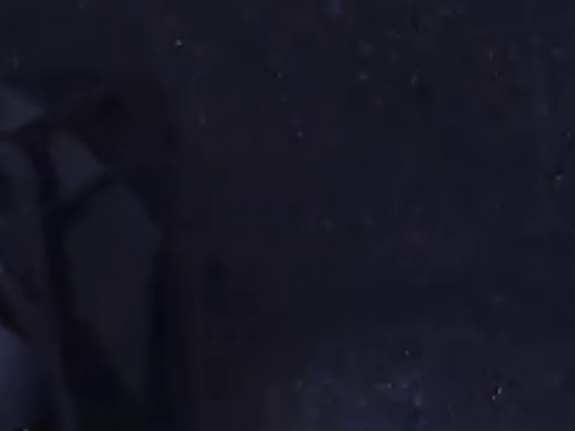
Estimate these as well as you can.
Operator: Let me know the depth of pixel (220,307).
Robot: 12 cm.
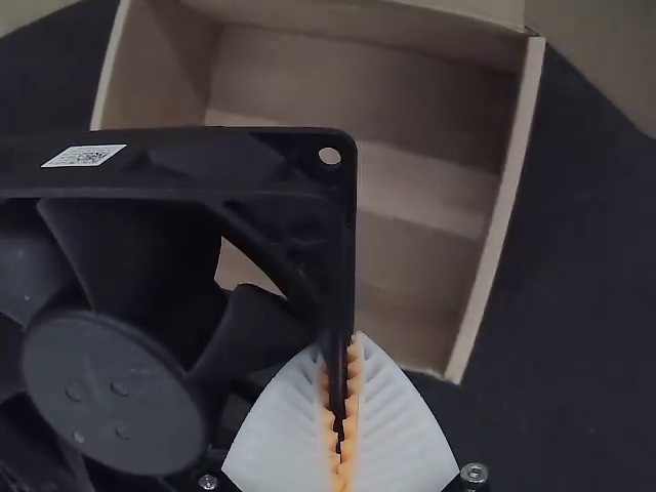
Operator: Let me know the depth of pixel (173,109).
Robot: 27 cm.
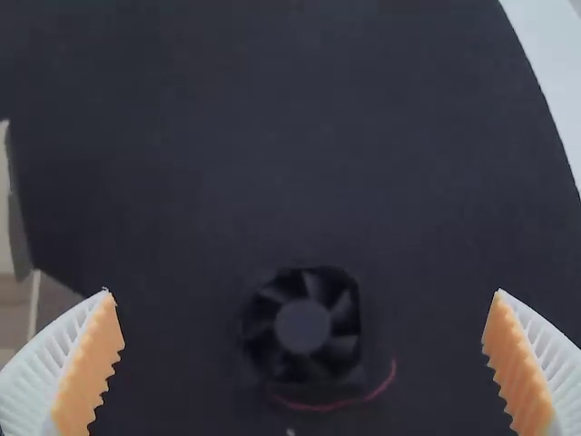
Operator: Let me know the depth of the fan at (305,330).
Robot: 37 cm.
